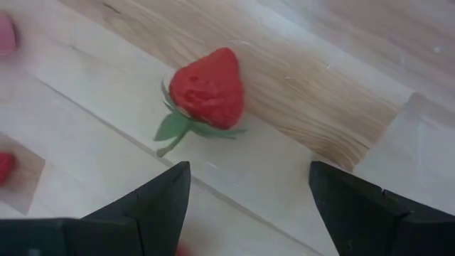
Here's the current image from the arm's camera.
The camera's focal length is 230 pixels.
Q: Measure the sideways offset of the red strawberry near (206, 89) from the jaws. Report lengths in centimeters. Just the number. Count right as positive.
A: -2.0
